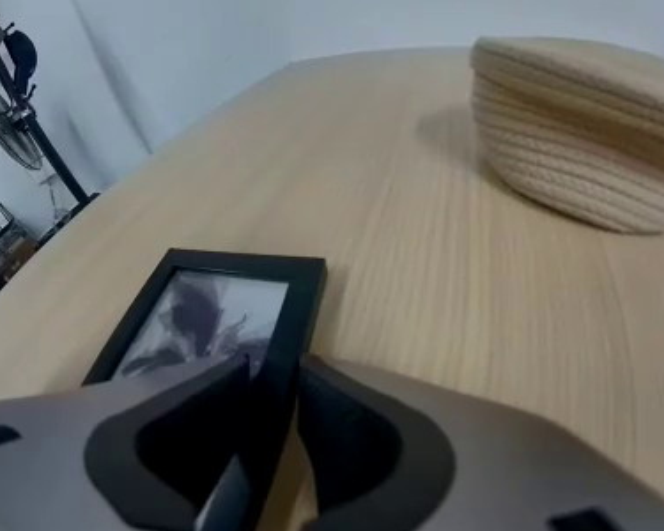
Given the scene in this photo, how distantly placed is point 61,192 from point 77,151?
51.7 cm

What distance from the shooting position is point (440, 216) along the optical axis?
6.88 inches

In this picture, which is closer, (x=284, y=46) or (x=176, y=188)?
(x=176, y=188)

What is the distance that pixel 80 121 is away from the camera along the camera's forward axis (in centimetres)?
118.7

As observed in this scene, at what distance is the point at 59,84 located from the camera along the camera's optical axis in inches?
37.10

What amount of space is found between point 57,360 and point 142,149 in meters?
1.60

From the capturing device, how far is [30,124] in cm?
58.7

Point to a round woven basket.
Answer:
(604, 124)

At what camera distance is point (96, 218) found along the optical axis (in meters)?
0.25

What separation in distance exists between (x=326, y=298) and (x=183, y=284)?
0.293 ft

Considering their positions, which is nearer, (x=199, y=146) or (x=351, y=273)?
(x=351, y=273)

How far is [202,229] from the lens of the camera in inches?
7.93

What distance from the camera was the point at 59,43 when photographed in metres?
0.69

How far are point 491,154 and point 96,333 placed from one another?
30.7cm

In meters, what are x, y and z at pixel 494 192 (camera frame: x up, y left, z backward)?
(0.049, -0.119, -0.181)

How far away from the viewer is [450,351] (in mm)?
121

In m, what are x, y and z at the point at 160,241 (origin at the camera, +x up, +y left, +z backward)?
(0.018, 0.147, -0.200)

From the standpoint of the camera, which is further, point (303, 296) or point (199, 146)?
point (199, 146)
